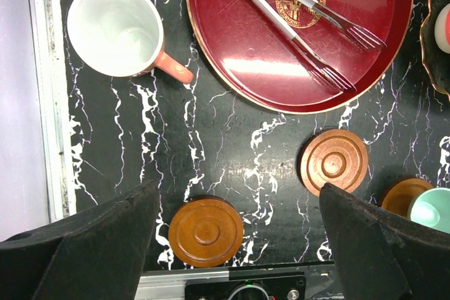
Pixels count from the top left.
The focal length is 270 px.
Prompt: In the camera view, which side of the teal cup, right or left, faces away from the gripper?
Response: right

Prompt: Once the photo is flipped top to bottom, which side of the frame holds the teal cup, left or right?
Response: right

